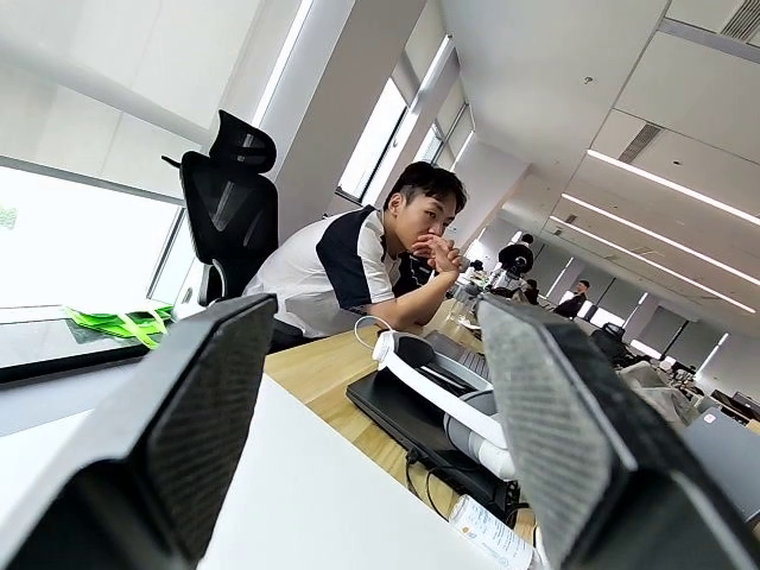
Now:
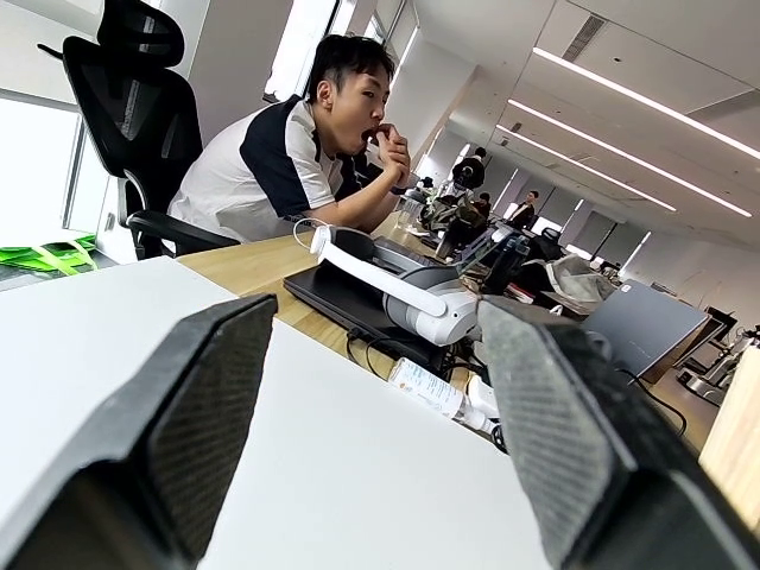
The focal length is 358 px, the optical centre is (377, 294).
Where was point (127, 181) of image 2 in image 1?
[212, 266]
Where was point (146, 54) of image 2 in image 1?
[243, 163]
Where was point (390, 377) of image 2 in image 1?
[451, 516]
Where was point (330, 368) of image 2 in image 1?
[390, 502]
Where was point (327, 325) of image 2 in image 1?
[385, 442]
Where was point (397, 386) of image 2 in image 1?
[459, 530]
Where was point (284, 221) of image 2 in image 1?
[344, 311]
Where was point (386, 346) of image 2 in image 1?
[446, 473]
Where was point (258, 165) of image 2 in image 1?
[330, 262]
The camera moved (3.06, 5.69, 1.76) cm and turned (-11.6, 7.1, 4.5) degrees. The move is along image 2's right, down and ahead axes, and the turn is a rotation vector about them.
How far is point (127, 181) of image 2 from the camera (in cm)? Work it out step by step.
In image 1: (212, 266)
Lens distortion: small
With the camera's turn undone = (212, 266) rotated by (11.6, -7.1, -4.5) degrees = (142, 203)
Shift in y = 203 - 181 = 22 px
Pixels from centre = 203 - 294 = -91 px
Depth = (focal length * move down - pixels from centre * move ahead) / shift = (358 * 5.69 - (-91) * 1.76) / 22 = (2037.02 - (-160.16)) / 22 = 2197.18 / 22 = 99.9 cm
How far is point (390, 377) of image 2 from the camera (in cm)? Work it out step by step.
In image 1: (451, 516)
Lens distortion: small
With the camera's turn undone = (451, 516) rotated by (11.6, -7.1, -4.5) degrees = (413, 419)
Shift in y = 419 - 377 = 42 px
Pixels from centre = 419 - 294 = 125 px
Depth = (focal length * move down - pixels from centre * move ahead) / shift = (358 * 5.69 - 125 * 1.76) / 42 = (2037.02 - 220) / 42 = 1817.02 / 42 = 43.3 cm
